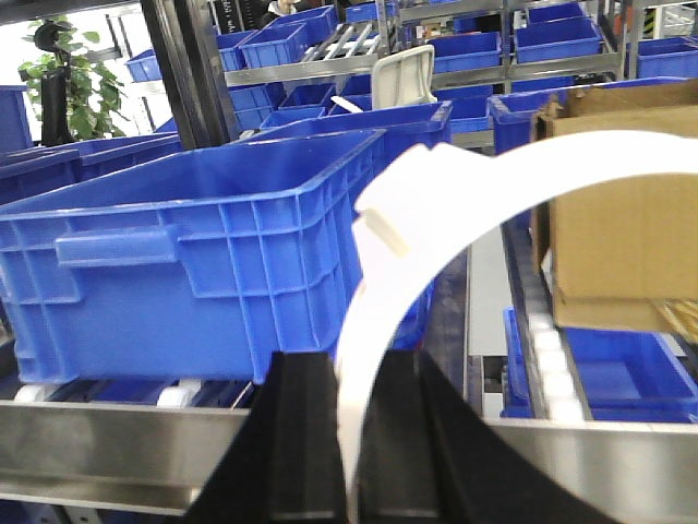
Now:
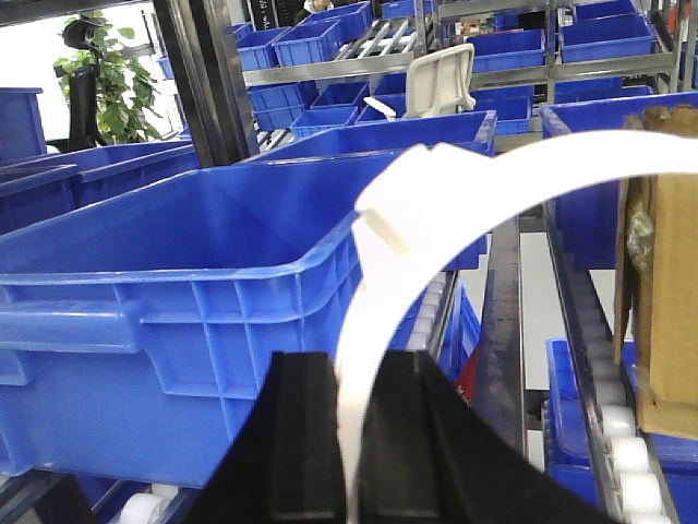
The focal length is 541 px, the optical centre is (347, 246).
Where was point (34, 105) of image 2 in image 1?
[20, 102]
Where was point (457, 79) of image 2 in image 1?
[419, 78]
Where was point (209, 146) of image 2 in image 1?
[194, 136]
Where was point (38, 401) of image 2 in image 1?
[88, 314]
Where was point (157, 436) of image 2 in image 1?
[187, 334]
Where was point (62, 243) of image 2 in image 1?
[86, 204]
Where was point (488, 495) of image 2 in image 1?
on the gripper
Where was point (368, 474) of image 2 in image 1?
on the gripper
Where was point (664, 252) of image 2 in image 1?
hidden
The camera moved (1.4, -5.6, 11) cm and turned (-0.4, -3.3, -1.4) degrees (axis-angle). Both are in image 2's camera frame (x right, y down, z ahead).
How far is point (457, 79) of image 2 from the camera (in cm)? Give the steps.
In image 1: (419, 78)
Lens distortion: small
Corrected for the turn = (419, 78) rotated by (0.4, 3.3, 1.4) degrees = (455, 74)
Shift in y = 74 - 79 = -5 px, too small to triangulate
Depth by eye ≈ 239.6 cm
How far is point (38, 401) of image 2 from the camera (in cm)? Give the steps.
In image 1: (88, 314)
Lens distortion: small
Corrected for the turn = (88, 314) rotated by (0.4, 3.3, 1.4) degrees = (124, 303)
Shift in y = 303 - 401 = -98 px
Pixels from centre = 303 - 246 = 57 px
Depth = (focal length × move down - pixels from centre × move ahead) / shift = (541 × (-5.6) - 57 × 11) / (-98) = (-3029.6 - 627) / (-98) = -3656.6 / (-98) = 37.3 cm
